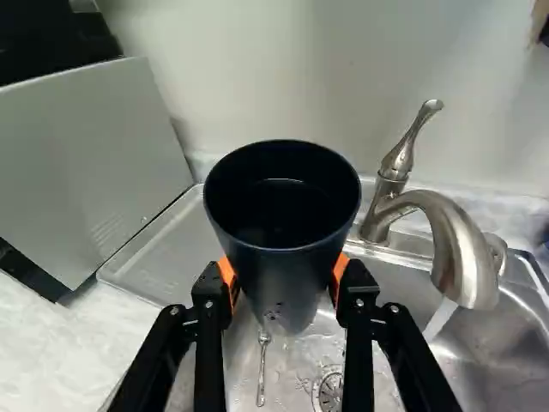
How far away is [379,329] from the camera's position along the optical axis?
0.11m

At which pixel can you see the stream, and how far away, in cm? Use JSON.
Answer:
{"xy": [438, 318], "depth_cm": 20.9}

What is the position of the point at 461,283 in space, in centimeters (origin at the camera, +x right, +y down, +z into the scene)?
(15.3, 5.9, 17.2)

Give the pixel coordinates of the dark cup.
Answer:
(286, 287)

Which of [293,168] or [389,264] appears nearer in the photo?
[293,168]

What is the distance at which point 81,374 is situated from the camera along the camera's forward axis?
28.1cm

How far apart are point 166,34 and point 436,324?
2.083 ft

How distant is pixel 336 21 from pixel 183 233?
1.649 feet

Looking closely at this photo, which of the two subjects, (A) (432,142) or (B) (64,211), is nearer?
(B) (64,211)

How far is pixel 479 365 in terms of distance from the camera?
39.7 cm

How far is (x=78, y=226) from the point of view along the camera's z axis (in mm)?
337

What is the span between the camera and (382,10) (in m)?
0.30

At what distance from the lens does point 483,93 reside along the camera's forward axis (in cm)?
32.2

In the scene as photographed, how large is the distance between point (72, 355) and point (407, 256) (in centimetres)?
59.3

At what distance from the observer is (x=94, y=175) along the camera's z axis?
0.35m

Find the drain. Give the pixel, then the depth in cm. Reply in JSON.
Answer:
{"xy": [329, 390], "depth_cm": 42.7}

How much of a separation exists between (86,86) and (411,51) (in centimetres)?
51.1

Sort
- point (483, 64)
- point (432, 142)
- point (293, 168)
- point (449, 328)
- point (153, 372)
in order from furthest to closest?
point (449, 328), point (432, 142), point (483, 64), point (293, 168), point (153, 372)

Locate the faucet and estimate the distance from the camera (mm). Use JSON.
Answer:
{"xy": [455, 244], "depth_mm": 183}

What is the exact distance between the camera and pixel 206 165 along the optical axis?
56.6 centimetres

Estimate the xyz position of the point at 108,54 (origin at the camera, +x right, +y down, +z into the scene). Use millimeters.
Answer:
(-305, -281, 350)

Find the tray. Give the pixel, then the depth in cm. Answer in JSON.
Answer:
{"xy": [158, 257], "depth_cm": 43.4}
